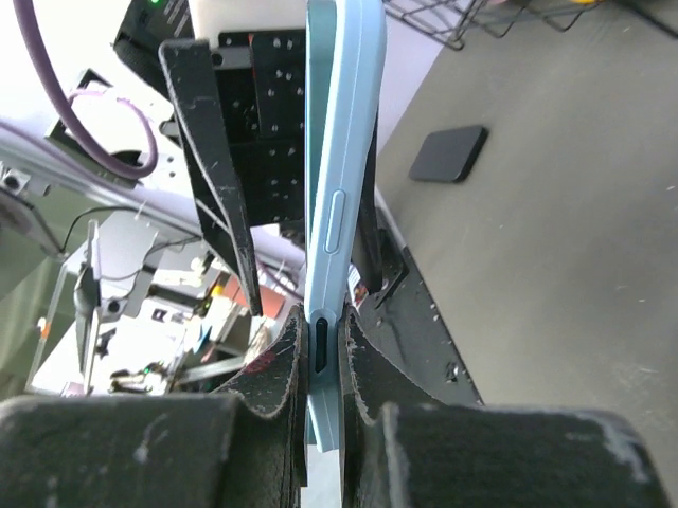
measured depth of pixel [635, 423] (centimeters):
21.8
